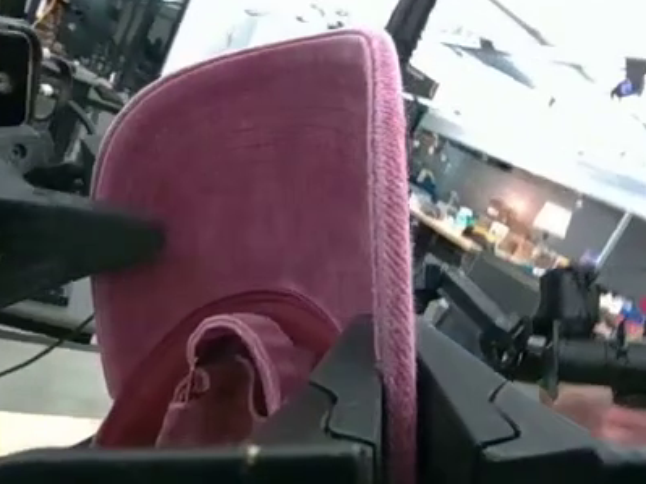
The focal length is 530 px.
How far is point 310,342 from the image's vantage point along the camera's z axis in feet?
0.514

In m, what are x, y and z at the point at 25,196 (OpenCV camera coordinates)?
(-0.102, -0.016, 0.182)

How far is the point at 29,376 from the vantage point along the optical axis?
2.707 feet

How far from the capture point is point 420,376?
80 mm

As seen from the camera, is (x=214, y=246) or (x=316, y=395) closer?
(x=316, y=395)

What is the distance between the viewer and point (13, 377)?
2.643 feet

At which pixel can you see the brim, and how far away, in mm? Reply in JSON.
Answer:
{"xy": [301, 220], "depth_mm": 157}

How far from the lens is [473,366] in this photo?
79 mm

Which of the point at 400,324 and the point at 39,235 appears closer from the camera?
the point at 400,324

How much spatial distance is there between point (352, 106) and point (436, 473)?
0.093 m

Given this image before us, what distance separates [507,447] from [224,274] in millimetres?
129

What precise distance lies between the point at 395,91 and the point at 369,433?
0.069 metres

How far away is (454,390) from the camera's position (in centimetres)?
7.1

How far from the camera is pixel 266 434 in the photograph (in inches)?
2.41

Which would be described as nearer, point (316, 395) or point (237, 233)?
point (316, 395)

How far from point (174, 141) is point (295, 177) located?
0.148 feet

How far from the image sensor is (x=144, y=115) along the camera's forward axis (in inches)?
6.76

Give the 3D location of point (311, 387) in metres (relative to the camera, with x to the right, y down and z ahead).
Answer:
(-0.002, 0.020, 0.073)
